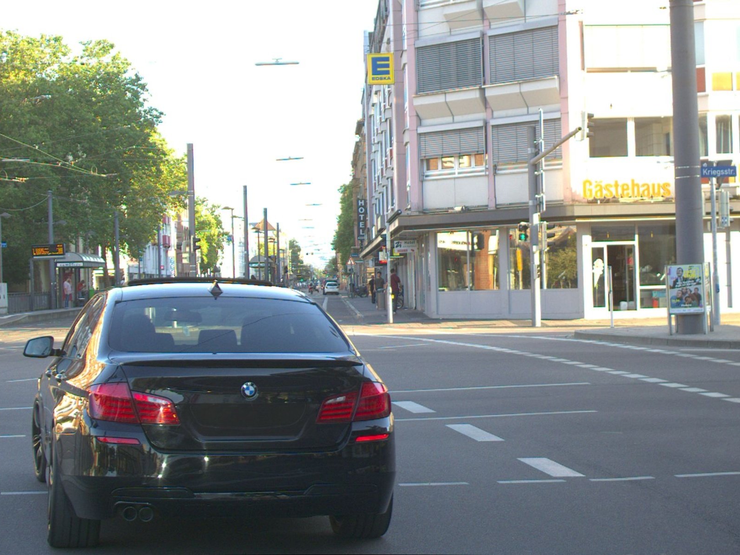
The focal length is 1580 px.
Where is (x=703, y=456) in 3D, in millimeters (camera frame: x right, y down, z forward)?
(2725, 1454, 13018)

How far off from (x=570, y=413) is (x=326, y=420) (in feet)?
31.3

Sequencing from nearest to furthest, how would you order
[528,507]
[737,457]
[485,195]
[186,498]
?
[186,498] → [528,507] → [737,457] → [485,195]

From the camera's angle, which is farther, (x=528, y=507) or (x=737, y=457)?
(x=737, y=457)

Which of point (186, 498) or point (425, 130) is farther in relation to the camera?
point (425, 130)

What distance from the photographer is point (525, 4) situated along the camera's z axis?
53.1 meters

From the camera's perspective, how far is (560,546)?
8858mm

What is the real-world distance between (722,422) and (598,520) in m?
6.24

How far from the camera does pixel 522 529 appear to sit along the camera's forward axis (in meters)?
9.35

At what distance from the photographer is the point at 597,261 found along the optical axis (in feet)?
172

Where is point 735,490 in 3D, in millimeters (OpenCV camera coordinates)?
(2542, 1470, 11093)

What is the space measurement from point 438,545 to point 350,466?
1296 millimetres

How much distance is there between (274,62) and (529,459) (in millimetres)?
48218

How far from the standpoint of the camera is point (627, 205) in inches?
2019

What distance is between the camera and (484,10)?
5429cm

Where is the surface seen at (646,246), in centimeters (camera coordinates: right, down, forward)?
(913, -102, 5258)

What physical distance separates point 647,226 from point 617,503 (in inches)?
1975

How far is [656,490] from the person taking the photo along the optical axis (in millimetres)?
11096

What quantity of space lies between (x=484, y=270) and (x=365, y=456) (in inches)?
1898

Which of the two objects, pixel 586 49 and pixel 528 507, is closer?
pixel 528 507

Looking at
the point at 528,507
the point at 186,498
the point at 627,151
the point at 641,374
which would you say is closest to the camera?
the point at 186,498

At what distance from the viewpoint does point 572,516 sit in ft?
33.0

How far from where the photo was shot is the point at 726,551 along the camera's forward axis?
345 inches
